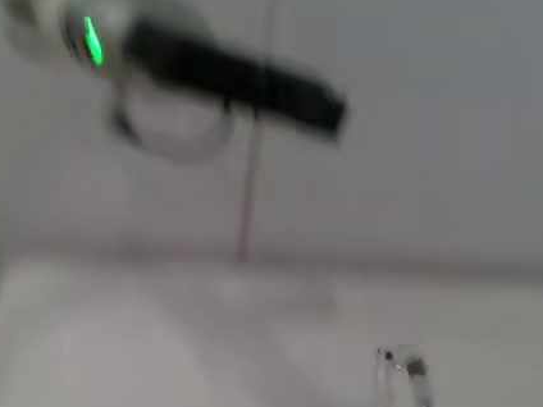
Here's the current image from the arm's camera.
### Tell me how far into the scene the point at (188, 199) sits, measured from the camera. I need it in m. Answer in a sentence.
From the lens, the point at (188, 199) is about 0.794 m away.

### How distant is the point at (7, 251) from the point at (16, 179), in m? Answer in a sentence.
Going straight from the point at (16, 179) to the point at (7, 251) covers 0.082 m.

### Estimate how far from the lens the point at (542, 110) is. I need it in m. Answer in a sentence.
The point at (542, 110) is at a depth of 0.820 m.

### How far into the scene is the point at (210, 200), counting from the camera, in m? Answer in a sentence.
Looking through the camera, the point at (210, 200) is about 0.800 m away.

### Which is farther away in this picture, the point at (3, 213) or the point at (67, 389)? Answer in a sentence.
When the point at (3, 213) and the point at (67, 389) are compared by camera distance, the farther is the point at (3, 213).

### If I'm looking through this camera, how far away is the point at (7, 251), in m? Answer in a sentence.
The distance from the camera to the point at (7, 251) is 0.792 m.

